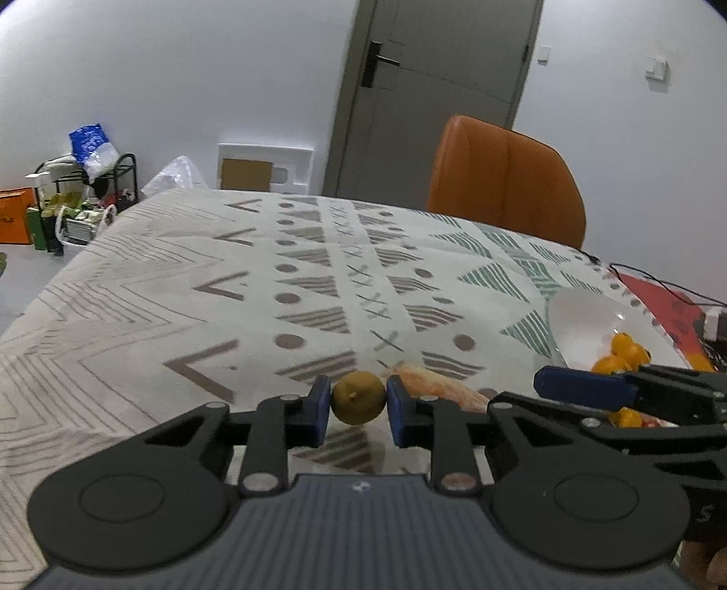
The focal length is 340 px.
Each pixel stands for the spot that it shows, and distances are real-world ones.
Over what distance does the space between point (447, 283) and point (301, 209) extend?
194mm

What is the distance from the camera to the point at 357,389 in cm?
13.0

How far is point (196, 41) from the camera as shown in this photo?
105.9 centimetres

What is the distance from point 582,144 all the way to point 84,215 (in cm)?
212.9

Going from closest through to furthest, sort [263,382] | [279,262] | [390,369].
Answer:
[263,382]
[390,369]
[279,262]

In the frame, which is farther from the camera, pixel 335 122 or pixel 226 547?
pixel 335 122

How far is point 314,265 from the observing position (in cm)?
29.1

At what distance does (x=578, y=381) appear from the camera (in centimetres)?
14.1

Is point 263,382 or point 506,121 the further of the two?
point 506,121

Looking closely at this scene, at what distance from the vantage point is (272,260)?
28.5 centimetres

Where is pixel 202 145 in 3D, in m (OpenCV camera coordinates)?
(-0.761, -0.762, 1.373)

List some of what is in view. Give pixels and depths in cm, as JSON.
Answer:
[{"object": "patterned cloth", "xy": [255, 291], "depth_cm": 24.3}, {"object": "small yellow-green fruit", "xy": [358, 397], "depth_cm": 12.9}]

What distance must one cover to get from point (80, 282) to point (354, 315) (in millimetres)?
231

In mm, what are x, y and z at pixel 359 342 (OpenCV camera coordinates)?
(-1, 25, 216)

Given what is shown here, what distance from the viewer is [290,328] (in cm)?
21.6

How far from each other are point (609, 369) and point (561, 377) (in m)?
0.096

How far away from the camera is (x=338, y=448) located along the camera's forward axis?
0.531ft

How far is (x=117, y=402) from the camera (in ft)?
0.470
